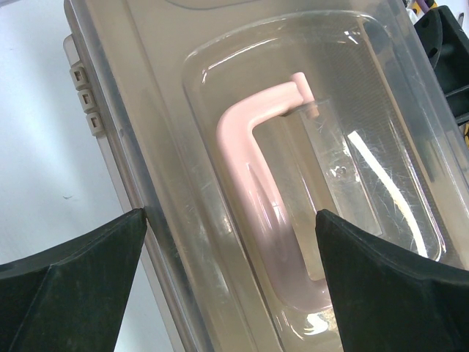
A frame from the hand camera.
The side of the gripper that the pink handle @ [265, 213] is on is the right.
